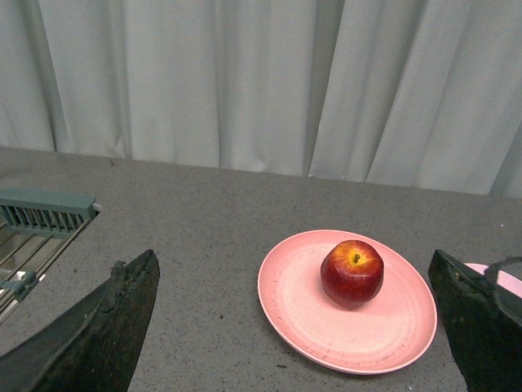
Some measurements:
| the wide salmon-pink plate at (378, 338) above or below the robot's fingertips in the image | Below. |
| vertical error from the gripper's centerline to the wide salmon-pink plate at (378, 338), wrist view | Down 27 cm. |
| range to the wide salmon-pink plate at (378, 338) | 39 cm. |
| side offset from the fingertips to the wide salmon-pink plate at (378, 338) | Right 13 cm. |
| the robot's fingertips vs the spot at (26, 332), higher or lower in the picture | Higher. |
